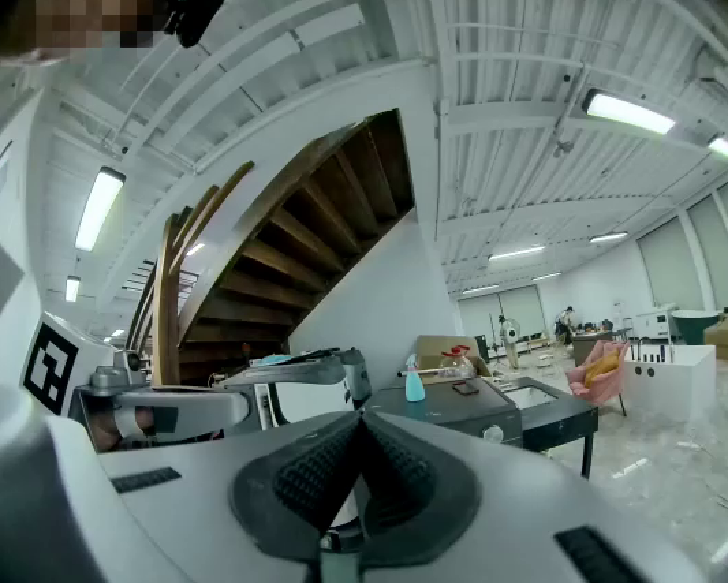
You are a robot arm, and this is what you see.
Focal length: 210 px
Nearer to camera: the point at <249, 277>, or the point at <510, 410>?
the point at <510, 410>
Work out whether the point at <432, 299> or the point at <533, 269> is the more distant one.
the point at <533, 269>
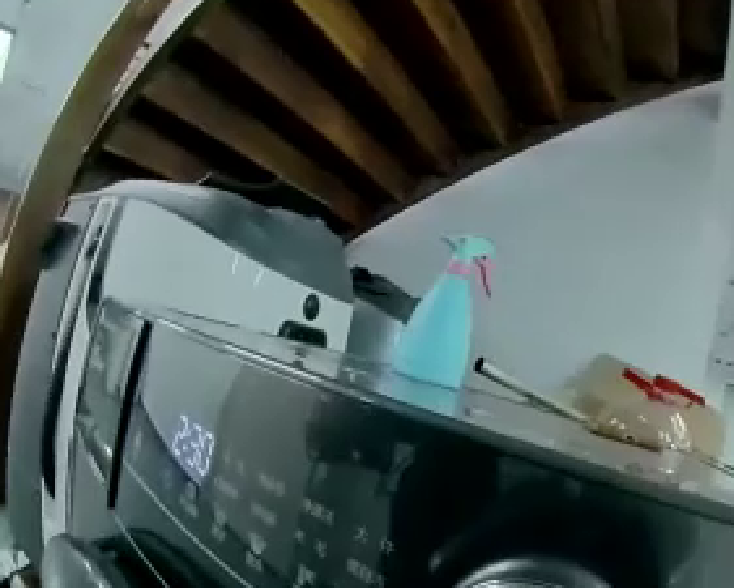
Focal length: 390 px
Nearer to camera: the point at <508, 550>, or the point at <615, 325>?
the point at <508, 550>
Work out whether the point at <239, 131> or the point at <651, 304> is the more distant one.
the point at <239, 131>
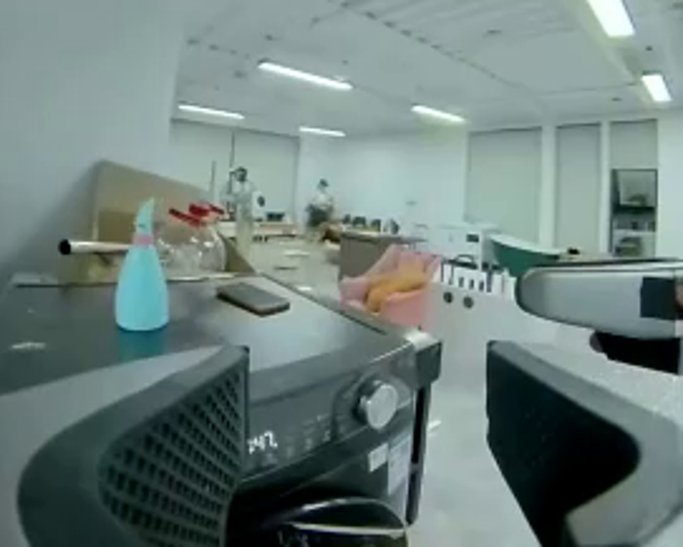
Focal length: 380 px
Nearer to camera: the point at <349, 165>, or the point at <374, 323>?
the point at <374, 323>
Work out whether the point at <459, 313> or the point at <331, 167> is the more distant one.
the point at <331, 167>
